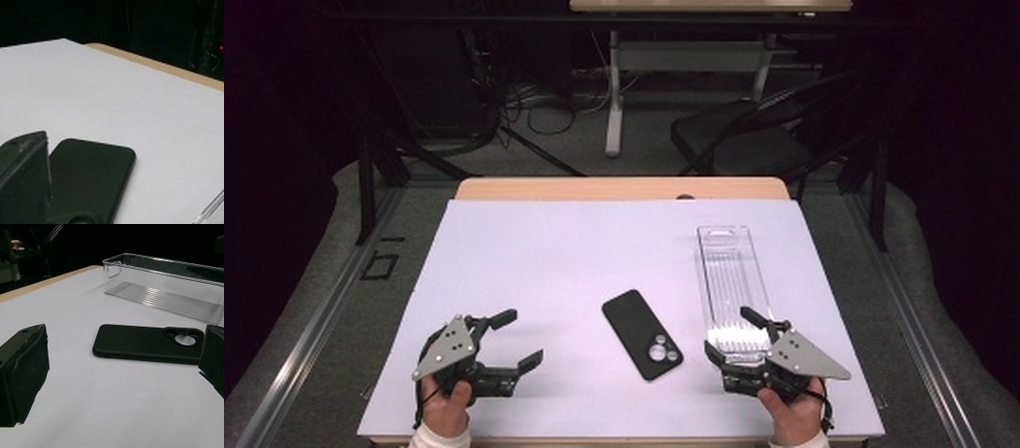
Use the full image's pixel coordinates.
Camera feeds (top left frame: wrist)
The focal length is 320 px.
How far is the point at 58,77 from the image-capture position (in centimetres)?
51.6

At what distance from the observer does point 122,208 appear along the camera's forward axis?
25.2 centimetres

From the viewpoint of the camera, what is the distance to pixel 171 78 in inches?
20.75

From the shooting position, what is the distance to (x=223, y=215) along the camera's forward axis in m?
0.242

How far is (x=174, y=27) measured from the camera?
1.674 m

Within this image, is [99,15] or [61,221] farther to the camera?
[99,15]

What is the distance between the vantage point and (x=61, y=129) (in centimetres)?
36.8

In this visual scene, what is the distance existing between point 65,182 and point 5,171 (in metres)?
0.206

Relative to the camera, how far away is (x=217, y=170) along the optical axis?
30.0 centimetres

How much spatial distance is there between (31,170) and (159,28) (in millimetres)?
1713

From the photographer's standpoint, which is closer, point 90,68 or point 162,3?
point 90,68

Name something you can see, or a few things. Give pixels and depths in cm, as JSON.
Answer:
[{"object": "case", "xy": [87, 174], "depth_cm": 27.6}]

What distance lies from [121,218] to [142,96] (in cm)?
24.2

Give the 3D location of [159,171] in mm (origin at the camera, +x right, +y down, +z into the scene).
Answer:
(45, 56, 296)

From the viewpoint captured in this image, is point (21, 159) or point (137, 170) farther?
point (137, 170)

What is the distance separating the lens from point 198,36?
78.39 inches

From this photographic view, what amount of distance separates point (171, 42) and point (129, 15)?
10.36 inches

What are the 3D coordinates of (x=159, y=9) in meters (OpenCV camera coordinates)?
(0.251, -0.529, 1.667)
